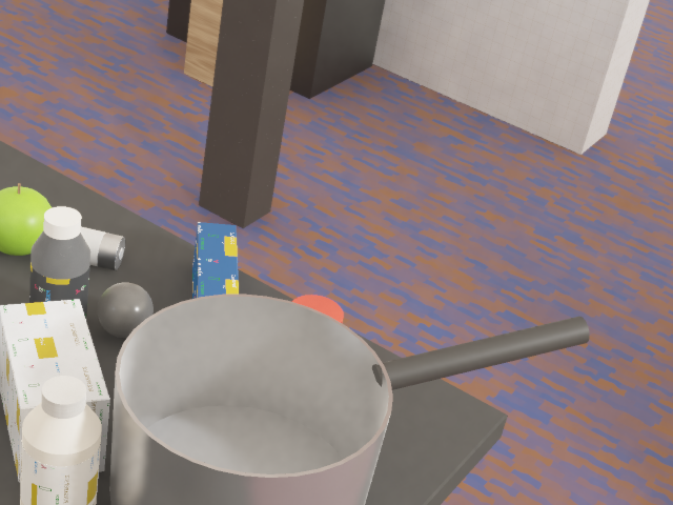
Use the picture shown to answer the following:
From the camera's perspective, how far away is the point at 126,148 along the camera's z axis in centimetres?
285.5

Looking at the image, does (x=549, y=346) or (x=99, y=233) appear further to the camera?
(x=99, y=233)

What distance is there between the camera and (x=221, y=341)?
97.5cm

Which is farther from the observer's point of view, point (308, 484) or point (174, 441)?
point (174, 441)

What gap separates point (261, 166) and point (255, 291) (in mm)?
1457

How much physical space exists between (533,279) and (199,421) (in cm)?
177.4

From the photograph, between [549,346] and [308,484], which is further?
[549,346]

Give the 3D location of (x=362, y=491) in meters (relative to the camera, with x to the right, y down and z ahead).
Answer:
(0.018, 0.171, 0.875)

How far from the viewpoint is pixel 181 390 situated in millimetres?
986

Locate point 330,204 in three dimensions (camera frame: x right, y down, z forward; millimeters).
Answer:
(-13, -110, 2799)

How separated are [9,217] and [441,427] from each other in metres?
0.430

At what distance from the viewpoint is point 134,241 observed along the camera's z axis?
119.5cm

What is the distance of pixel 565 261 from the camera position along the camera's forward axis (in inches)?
108.76

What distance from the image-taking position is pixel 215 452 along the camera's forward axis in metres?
0.966

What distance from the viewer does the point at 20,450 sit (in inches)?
35.17

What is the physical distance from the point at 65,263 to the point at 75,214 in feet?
0.137

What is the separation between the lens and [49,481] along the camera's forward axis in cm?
84.8
